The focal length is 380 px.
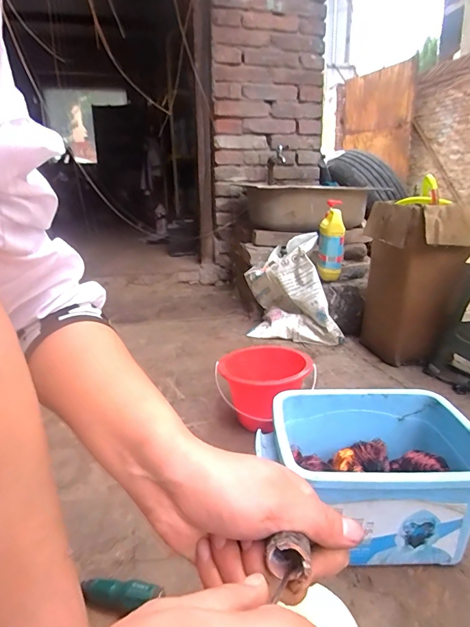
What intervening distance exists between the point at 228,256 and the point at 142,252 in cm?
100.9

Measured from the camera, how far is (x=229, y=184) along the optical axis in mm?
1623

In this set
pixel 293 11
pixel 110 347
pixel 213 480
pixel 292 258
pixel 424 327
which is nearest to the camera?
pixel 213 480

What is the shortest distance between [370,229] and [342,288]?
210 mm

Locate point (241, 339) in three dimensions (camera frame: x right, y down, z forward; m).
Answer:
(0.022, 0.083, 1.229)

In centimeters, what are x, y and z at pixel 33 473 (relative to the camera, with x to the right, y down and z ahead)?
(-12.7, 10.1, 24.8)

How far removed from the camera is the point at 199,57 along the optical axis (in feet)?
5.12

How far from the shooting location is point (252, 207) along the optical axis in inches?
58.61

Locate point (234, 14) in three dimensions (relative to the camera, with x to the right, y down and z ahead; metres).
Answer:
(0.000, -1.131, 1.413)

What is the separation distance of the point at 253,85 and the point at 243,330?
101.6cm

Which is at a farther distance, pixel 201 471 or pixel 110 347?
pixel 110 347

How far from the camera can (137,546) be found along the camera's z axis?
1.717ft

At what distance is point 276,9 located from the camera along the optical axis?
1.42m

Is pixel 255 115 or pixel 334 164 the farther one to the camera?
pixel 334 164

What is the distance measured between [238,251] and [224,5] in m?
0.92

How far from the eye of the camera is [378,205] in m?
1.02

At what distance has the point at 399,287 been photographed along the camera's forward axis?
3.304 ft

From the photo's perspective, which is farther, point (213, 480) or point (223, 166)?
point (223, 166)

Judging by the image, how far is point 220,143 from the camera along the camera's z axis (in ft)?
5.20

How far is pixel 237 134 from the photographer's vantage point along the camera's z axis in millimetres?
1592

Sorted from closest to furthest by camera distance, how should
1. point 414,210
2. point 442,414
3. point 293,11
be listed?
point 442,414 < point 414,210 < point 293,11

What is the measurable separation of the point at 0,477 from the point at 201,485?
0.12 meters

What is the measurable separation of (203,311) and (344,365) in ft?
2.10
